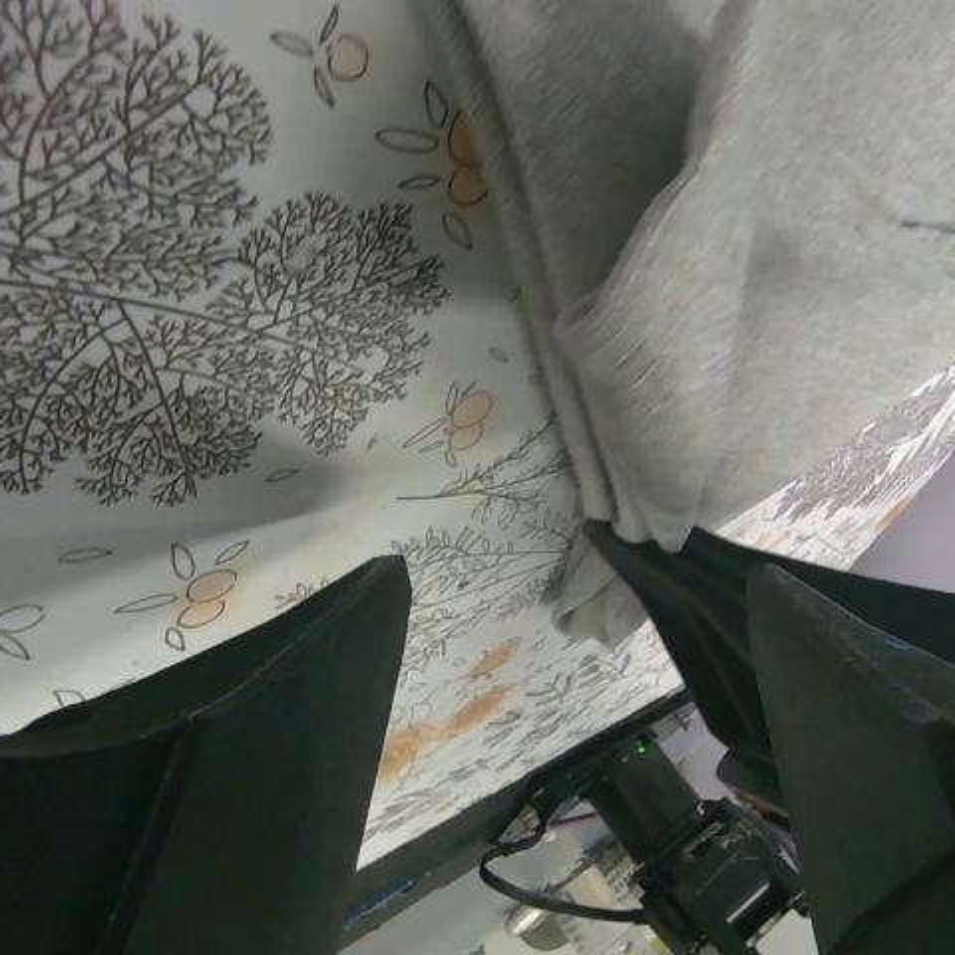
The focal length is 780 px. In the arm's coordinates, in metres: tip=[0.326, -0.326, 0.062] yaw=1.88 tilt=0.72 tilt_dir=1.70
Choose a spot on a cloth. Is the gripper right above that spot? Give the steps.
Cloth: pixel (776, 207)
Where the gripper would land: (448, 446)
Gap right in the image ≈ 0.087 m
Gap up in the image ≈ 0.023 m
Image right, in the arm's axes = (cos(yaw), sin(yaw)) = (cos(1.88), sin(1.88)) = (-0.304, 0.953)
Image up, in the arm's axes = (-sin(yaw), cos(yaw)) = (-0.953, -0.304)
Move = gap right × image right + gap up × image up = 0.087 × (-0.304, 0.953) + 0.023 × (-0.953, -0.304) = (-0.048, 0.076) m
New position = tip + move = (0.326, -0.326) + (-0.048, 0.076) = (0.278, -0.250) m
Length of the move = √((-0.048)² + 0.076²) = 0.090 m
Lined up (within 0.02 m)? 0.090 ≥ 0.02, so no
